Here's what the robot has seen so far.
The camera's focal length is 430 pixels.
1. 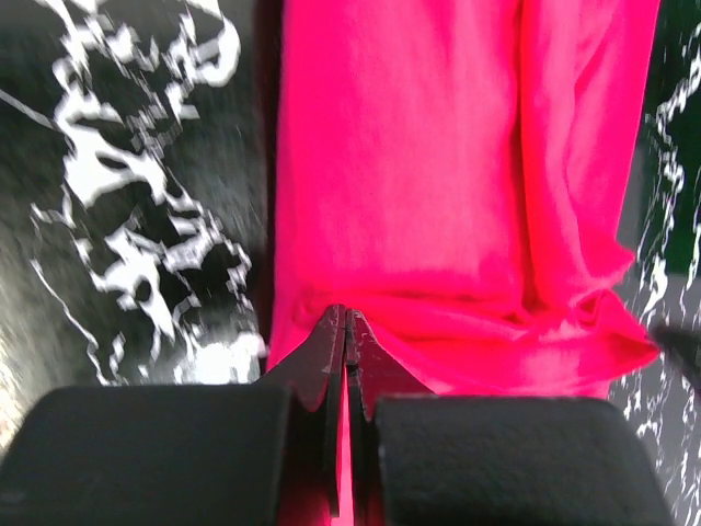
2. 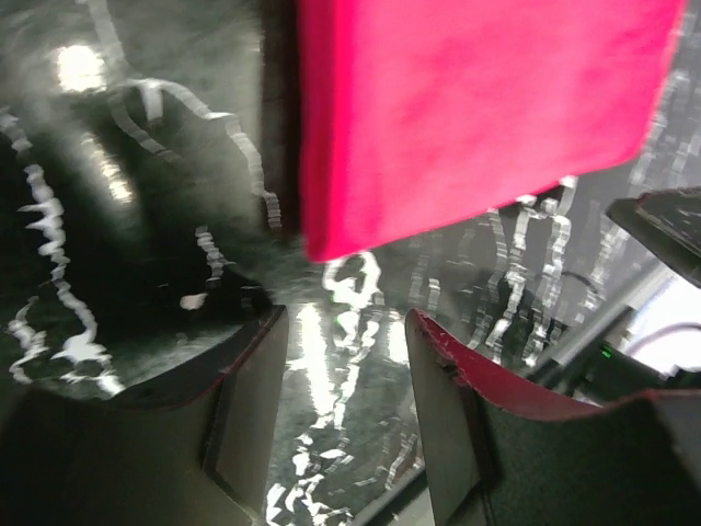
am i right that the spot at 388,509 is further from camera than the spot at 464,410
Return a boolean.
true

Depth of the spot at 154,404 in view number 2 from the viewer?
About 6.5 cm.

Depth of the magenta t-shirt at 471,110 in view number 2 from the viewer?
Roughly 14.8 cm.

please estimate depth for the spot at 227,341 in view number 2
Around 10.8 cm.

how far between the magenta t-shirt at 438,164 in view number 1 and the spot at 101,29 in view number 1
Best guess: 12.2 cm.

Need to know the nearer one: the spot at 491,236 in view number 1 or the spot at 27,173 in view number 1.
I'd say the spot at 27,173 in view number 1.

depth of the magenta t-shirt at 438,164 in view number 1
That's 17.1 cm.

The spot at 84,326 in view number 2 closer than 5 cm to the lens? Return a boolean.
false

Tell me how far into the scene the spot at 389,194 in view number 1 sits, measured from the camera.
16.2 cm from the camera.

